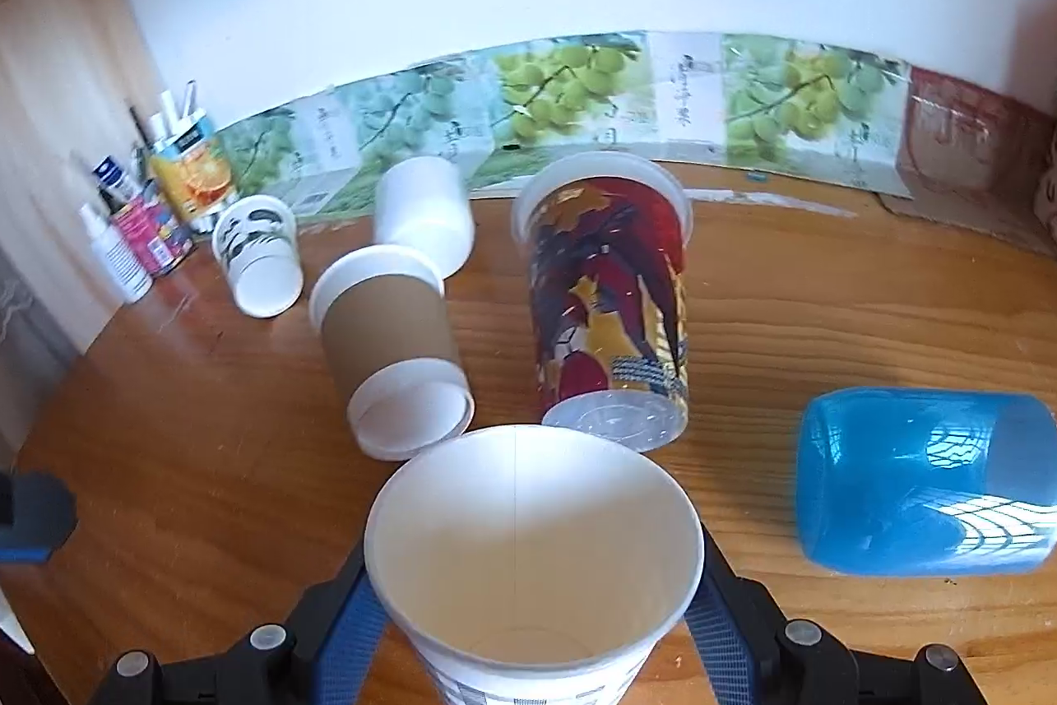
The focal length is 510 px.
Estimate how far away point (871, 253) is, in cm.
26.8
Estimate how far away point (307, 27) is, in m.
0.36
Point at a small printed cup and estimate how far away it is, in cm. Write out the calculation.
Location: (604, 222)
Endpoints: (529, 299), (684, 302)
Apparent size = sqrt((684 - 529)**2 + (302 - 299)**2) = 155 px
Physical size ~ 6.2 cm
Depth = focal length * physical size / apparent size = 510 * 6.2 / 155 = 20.4 cm
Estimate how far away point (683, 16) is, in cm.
29.6
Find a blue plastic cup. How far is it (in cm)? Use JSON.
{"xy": [910, 482], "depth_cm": 13.0}
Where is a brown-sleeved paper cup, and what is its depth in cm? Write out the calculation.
Location: (376, 304)
Endpoints: (331, 373), (450, 330)
Apparent size = sqrt((450 - 331)**2 + (373 - 330)**2) = 127 px
Physical size ~ 5.7 cm
Depth = focal length * physical size / apparent size = 510 * 5.7 / 127 = 22.9 cm
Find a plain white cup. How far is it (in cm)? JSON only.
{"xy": [422, 200], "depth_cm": 29.1}
